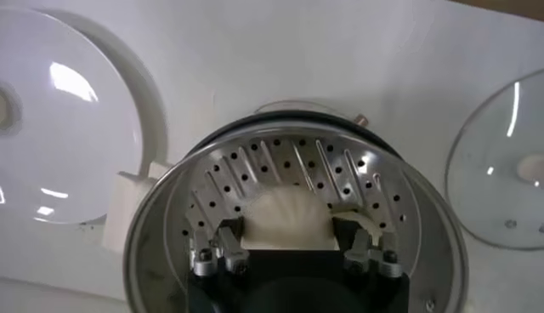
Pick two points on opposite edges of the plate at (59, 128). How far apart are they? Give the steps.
Actual size ≈ 31.1 cm
Edges: (70, 28), (70, 223)
Apparent size = 223 − 28 = 195 px
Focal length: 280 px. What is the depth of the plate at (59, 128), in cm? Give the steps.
Depth = focal length × actual size ÷ apparent size = 280 × 31.1 ÷ 195 = 44.7 cm
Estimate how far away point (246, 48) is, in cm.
38.6
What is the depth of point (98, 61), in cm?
38.6
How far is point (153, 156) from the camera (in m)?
0.44
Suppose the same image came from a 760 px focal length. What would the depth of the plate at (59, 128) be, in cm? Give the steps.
Depth = focal length × actual size ÷ apparent size = 760 × 31.1 ÷ 195 = 121.2 cm
